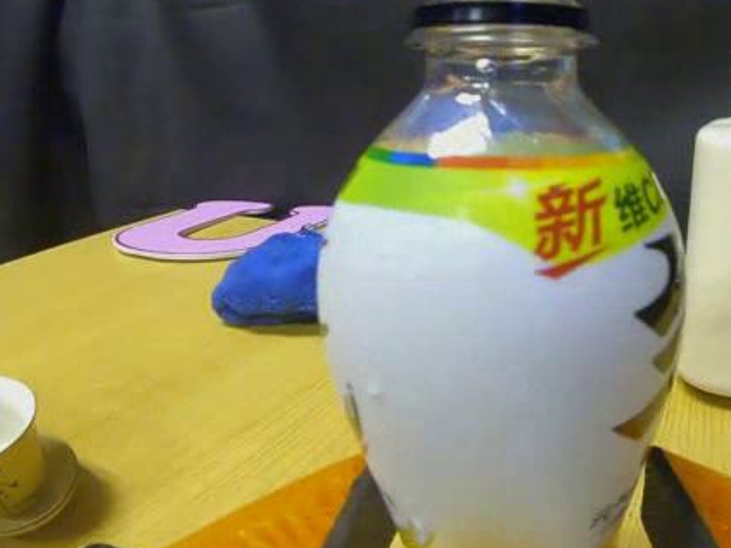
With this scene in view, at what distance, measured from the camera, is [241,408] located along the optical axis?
28.2 centimetres

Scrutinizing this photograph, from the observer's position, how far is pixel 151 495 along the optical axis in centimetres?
21.5

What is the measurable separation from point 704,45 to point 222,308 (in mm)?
432

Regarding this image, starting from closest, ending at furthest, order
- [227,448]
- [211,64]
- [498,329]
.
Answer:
[498,329] < [227,448] < [211,64]

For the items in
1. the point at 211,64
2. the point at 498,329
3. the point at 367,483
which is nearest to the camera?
the point at 498,329

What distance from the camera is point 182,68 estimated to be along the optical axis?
2.337ft

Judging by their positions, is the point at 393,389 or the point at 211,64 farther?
the point at 211,64

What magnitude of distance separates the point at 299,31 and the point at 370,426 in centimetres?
65.4

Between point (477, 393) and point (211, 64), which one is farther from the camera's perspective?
point (211, 64)

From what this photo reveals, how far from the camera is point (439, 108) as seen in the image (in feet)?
0.255

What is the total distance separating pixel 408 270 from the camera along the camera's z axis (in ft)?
0.231

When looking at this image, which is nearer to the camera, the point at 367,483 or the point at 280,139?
the point at 367,483

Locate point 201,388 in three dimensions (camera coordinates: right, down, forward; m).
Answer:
(-0.098, 0.074, 0.307)

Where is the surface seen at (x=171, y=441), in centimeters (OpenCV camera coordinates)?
(-10.2, 9.3, 25.6)

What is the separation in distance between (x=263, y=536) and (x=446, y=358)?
0.068 metres

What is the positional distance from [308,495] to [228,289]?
0.265m

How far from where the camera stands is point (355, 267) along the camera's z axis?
0.252 feet

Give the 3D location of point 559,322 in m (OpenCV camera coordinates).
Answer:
(0.024, 0.007, 0.066)

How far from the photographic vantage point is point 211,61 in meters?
0.671

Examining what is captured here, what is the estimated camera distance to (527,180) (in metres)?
0.067

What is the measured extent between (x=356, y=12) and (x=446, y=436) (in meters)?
0.627

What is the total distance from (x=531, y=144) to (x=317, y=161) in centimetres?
64.8

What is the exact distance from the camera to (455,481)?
0.265 feet
